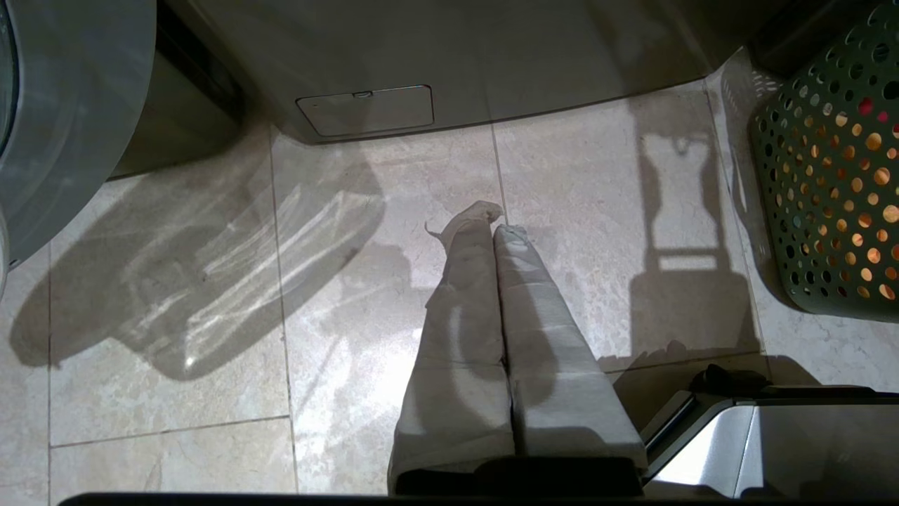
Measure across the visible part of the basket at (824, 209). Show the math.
True size ≈ 30.4 cm
Edges: (824, 50), (824, 314)
Size in pixels = 314 − 50 = 264 px
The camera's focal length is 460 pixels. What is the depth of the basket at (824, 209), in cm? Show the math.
Depth = focal length × true size ÷ size in pixels = 460 × 30.4 ÷ 264 = 53.0 cm
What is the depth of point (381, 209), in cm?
63.4
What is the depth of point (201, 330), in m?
0.602
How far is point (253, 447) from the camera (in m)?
0.578
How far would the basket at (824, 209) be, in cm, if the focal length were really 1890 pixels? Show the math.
Depth = focal length × true size ÷ size in pixels = 1890 × 30.4 ÷ 264 = 217.6 cm
